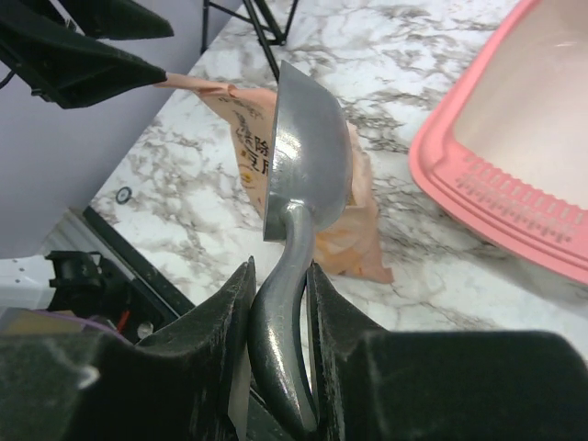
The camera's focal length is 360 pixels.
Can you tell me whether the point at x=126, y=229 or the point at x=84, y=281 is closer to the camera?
Looking at the point at x=126, y=229 and the point at x=84, y=281, the camera sits closer to the point at x=84, y=281.

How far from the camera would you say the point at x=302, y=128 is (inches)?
The point at x=302, y=128 appears at a camera distance of 6.4 in.

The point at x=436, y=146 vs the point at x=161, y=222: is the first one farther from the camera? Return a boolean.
false

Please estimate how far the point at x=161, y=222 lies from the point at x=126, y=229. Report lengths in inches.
The direct distance between the point at x=161, y=222 and the point at x=126, y=229 works out to 3.4 in.

